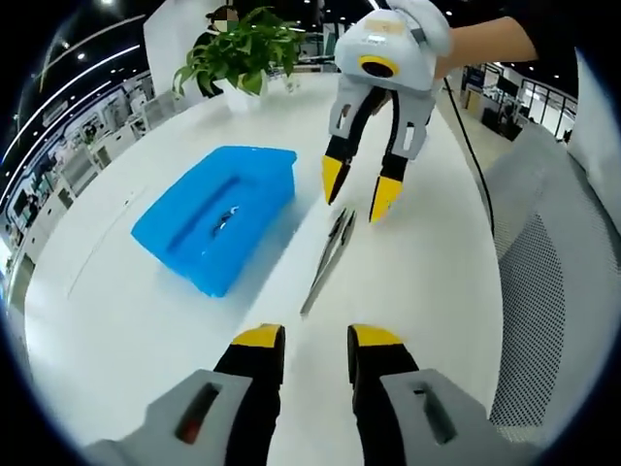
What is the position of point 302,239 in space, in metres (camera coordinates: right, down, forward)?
(-0.012, 0.006, 0.200)

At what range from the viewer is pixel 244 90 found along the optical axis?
453mm

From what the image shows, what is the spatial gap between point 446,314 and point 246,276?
18.0 centimetres

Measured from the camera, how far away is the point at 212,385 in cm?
4.9

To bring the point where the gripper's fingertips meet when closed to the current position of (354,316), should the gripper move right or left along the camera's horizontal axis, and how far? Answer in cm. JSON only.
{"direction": "right", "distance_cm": 2.7}

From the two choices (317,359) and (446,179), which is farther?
(446,179)

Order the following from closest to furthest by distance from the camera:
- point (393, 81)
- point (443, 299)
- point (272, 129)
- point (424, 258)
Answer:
1. point (393, 81)
2. point (443, 299)
3. point (424, 258)
4. point (272, 129)

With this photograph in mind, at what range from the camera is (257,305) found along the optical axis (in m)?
0.156

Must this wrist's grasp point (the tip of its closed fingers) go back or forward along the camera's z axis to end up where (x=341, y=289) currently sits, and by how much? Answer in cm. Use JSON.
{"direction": "forward", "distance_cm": 4.8}

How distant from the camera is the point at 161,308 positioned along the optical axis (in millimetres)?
149

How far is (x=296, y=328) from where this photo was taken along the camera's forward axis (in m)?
0.143

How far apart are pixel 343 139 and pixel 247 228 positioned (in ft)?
0.388

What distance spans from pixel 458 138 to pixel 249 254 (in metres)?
3.559

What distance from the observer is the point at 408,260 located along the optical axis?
0.178m

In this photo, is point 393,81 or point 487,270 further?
point 487,270

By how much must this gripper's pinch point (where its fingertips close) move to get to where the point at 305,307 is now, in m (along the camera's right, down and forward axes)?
(-0.011, 0.000, 0.039)

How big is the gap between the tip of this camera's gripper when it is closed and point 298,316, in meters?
0.039

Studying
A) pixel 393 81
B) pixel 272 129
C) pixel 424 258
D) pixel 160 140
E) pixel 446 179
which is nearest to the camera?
pixel 393 81

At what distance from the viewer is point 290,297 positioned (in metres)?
0.161

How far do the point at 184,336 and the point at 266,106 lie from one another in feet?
2.108

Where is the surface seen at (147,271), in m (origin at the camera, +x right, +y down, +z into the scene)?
(-0.195, 0.044, 0.176)

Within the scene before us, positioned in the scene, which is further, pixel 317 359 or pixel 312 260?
pixel 312 260

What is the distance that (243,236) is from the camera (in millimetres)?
170

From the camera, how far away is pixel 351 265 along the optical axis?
17.8cm

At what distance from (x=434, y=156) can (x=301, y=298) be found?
0.337 meters

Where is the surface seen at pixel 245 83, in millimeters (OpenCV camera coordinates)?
(-182, -395, 414)

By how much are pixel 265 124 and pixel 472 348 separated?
1.741 ft
